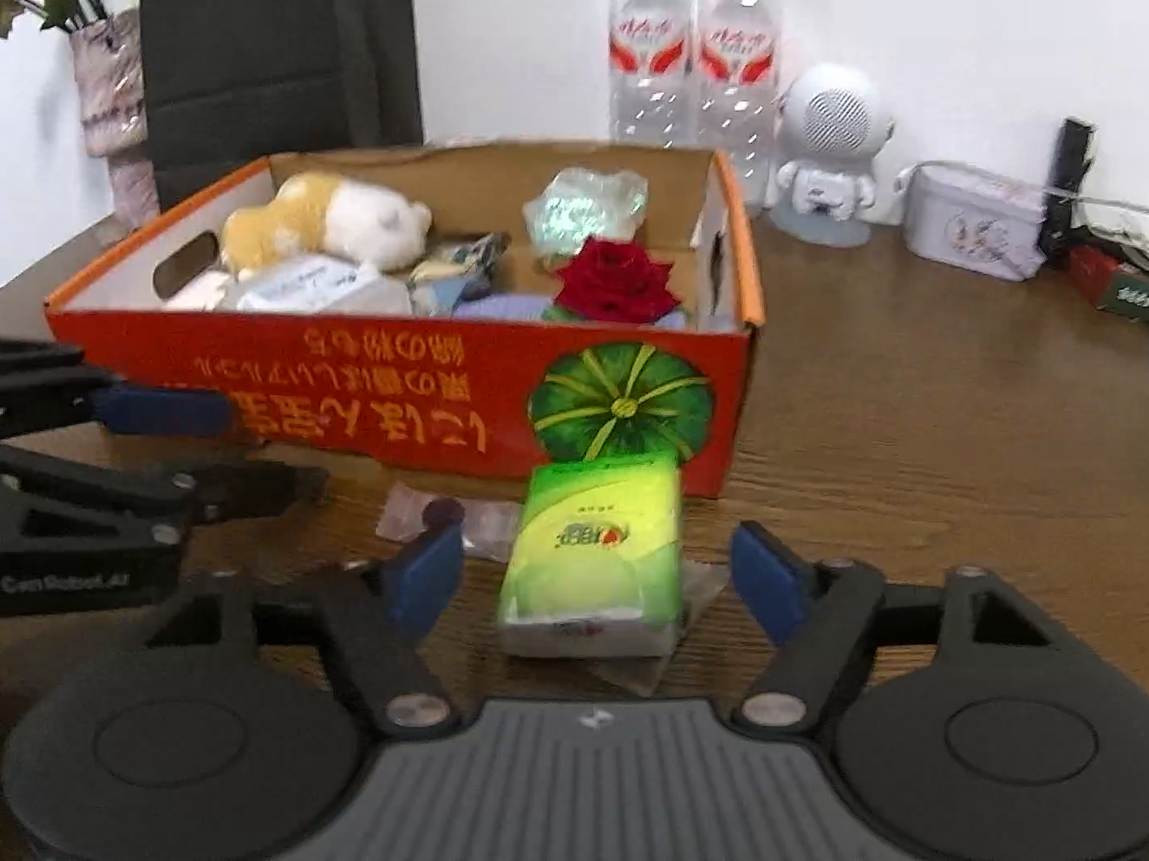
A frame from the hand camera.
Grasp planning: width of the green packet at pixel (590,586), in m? 0.05
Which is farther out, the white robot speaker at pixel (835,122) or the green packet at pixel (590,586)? white robot speaker
